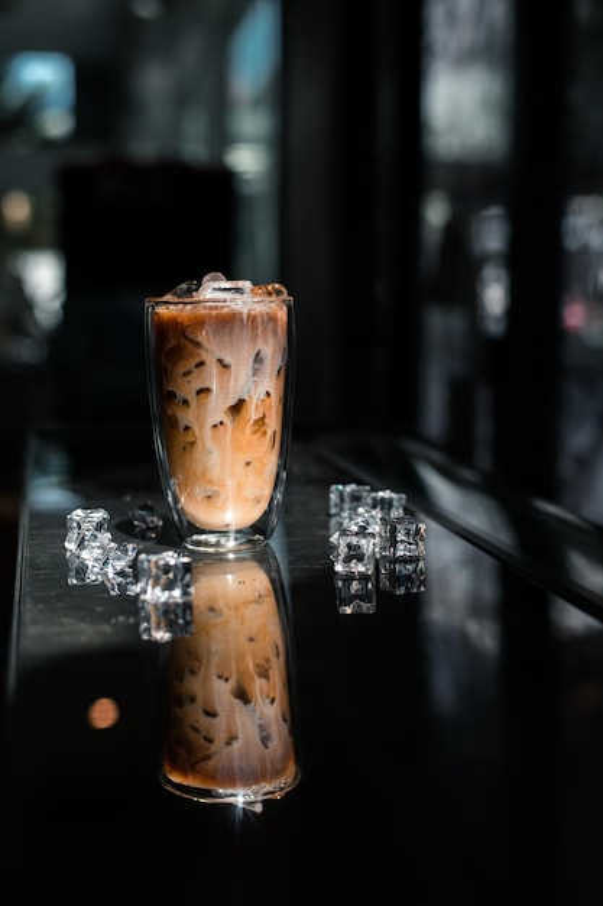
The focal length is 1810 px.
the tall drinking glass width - 7.7 cm
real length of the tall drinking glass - 15.2 cm
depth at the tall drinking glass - 99.0 cm
